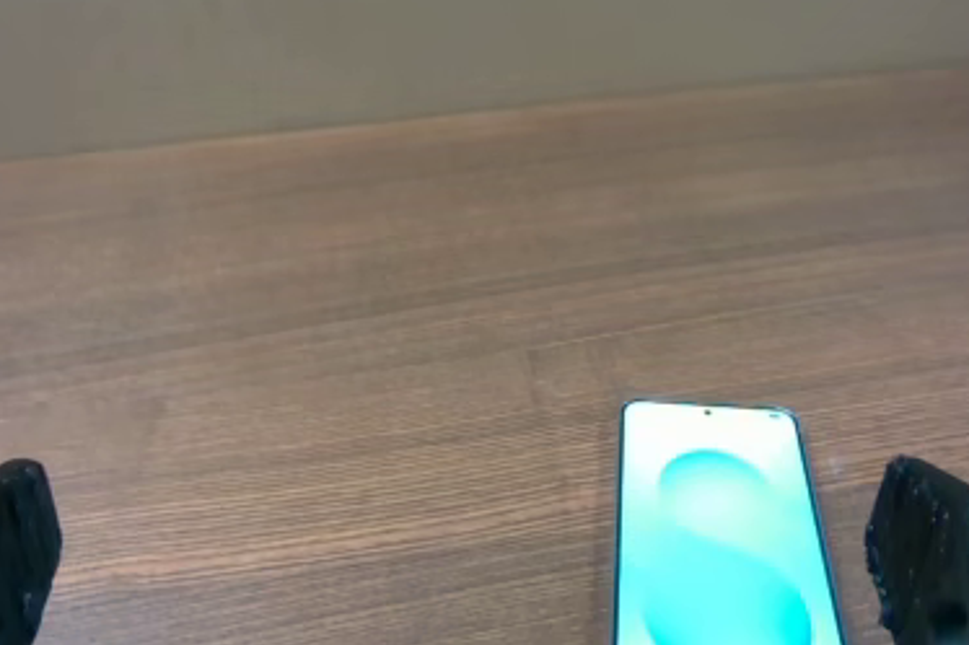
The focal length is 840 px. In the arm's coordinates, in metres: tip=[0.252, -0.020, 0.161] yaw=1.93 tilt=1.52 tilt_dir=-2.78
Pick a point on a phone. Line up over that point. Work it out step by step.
Phone: pixel (724, 604)
Spot straight below the gripper: below the picture
Gap right in the picture ~ 0.074 m
Gap up in the picture ~ 0.103 m
Picture right, in the arm's axes = (cos(yaw), sin(yaw)) = (cos(1.93), sin(1.93)) = (-0.352, 0.936)
Picture up, in the arm's axes = (-sin(yaw), cos(yaw)) = (-0.936, -0.352)
Move = gap right * picture right + gap up * picture up = 0.074 * (-0.352, 0.936) + 0.103 * (-0.936, -0.352) = (-0.122, 0.033) m
New position = tip + move = (0.252, -0.020) + (-0.122, 0.033) = (0.130, 0.013) m
Distance to move = sqrt((-0.122)**2 + 0.033**2) = 0.126 m
Lined up already (within 0.02 m)? 0.126 >= 0.02, so no
